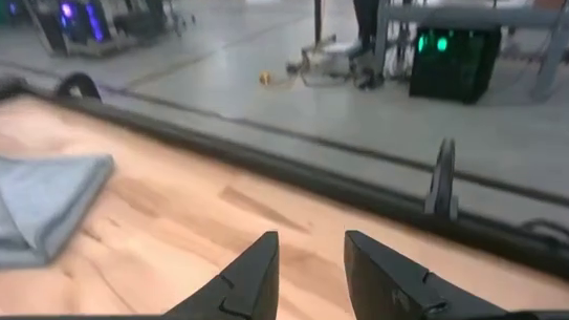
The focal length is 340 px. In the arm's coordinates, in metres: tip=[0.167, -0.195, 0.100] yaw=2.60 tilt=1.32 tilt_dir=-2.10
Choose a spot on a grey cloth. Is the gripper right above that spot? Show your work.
Grey cloth: pixel (31, 205)
Where the gripper would land: below the picture
Gap right in the picture ≈ -0.243 m
Gap up in the picture ≈ 0.165 m
Picture right, in the arm's axes = (cos(yaw), sin(yaw)) = (cos(2.60), sin(2.60)) = (-0.857, 0.516)
Picture up, in the arm's axes = (-sin(yaw), cos(yaw)) = (-0.516, -0.857)
Move = gap right * picture right + gap up * picture up = -0.243 * (-0.857, 0.516) + 0.165 * (-0.516, -0.857) = (0.123, -0.267) m
New position = tip + move = (0.167, -0.195) + (0.123, -0.267) = (0.290, -0.462) m
Distance to move = sqrt(0.123^2 + (-0.267)^2) = 0.294 m
Lined up (within 0.02 m)? 0.294 >= 0.02, so no
